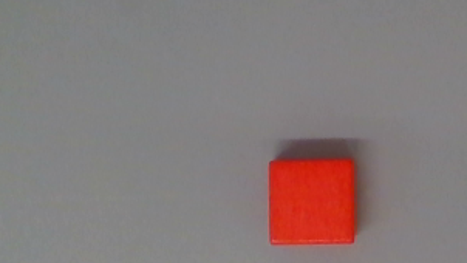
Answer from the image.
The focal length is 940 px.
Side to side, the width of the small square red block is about 4 cm.
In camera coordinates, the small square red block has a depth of 49 cm.
